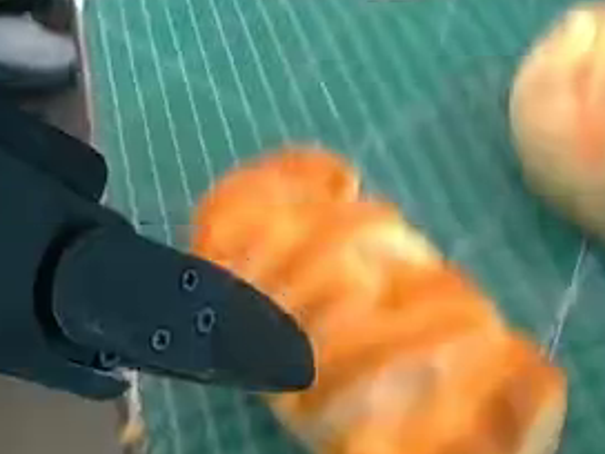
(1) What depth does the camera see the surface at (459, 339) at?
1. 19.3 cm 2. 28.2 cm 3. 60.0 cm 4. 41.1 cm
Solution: 1. 19.3 cm
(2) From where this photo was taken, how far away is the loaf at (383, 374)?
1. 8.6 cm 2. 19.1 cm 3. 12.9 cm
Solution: 2. 19.1 cm
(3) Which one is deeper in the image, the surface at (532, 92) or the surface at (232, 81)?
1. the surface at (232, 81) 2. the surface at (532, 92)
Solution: 1. the surface at (232, 81)
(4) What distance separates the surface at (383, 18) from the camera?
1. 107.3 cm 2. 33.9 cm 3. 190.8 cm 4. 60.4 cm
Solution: 2. 33.9 cm
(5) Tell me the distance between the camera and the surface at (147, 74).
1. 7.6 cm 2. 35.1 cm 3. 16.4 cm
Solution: 2. 35.1 cm
